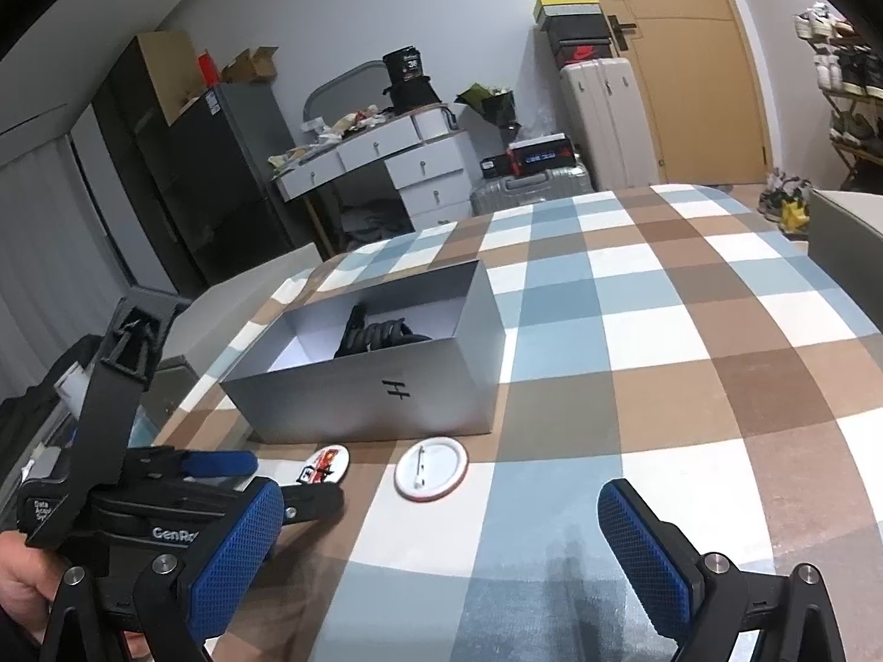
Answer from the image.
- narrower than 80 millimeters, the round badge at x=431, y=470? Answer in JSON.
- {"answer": true}
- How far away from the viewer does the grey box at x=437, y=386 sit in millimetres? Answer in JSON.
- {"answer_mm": 191}
